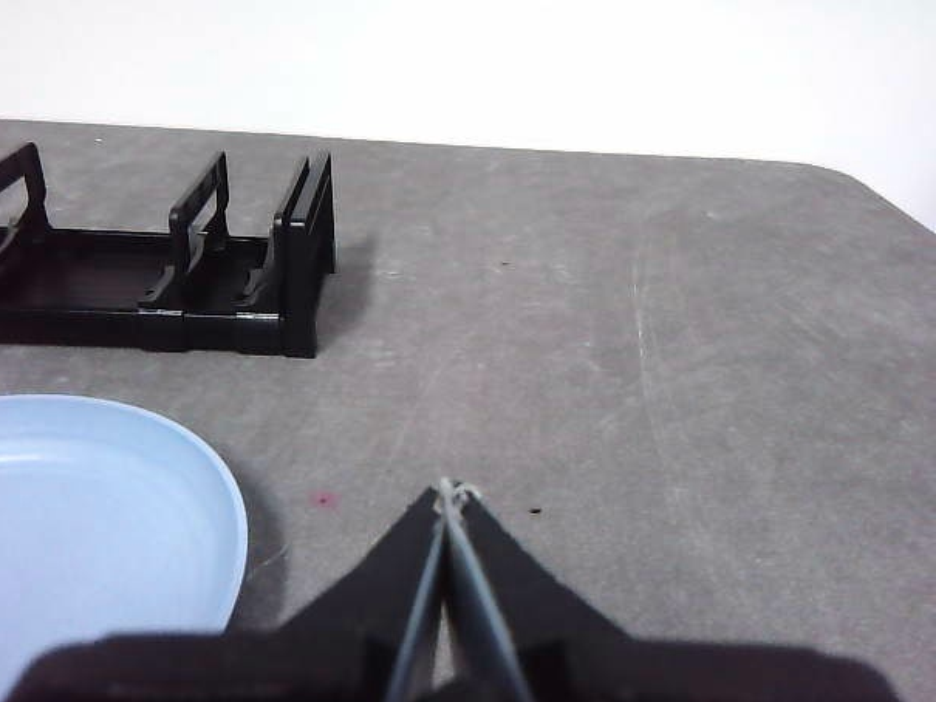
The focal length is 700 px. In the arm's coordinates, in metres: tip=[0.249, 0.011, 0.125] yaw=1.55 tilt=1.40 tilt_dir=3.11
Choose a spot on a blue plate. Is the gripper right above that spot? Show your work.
Blue plate: at (71, 540)
Where the gripper would land: below the image
Error right in the image: about -0.137 m
Error up in the image: about 0.093 m
Image right, in the arm's axes = (cos(yaw), sin(yaw)) = (cos(1.55), sin(1.55)) = (0.021, 1.000)
Image up, in the arm's axes = (-sin(yaw), cos(yaw)) = (-1.000, 0.021)
Move = error right * image right + error up * image up = -0.137 * (0.021, 1.000) + 0.093 * (-1.000, 0.021) = (-0.096, -0.135) m
New position = tip + move = (0.249, 0.011) + (-0.096, -0.135) = (0.153, -0.124) m
Length of the move = sqrt((-0.096)^2 + (-0.135)^2) = 0.166 m
Lined up (within 0.02 m)? 0.166 >= 0.02, so no
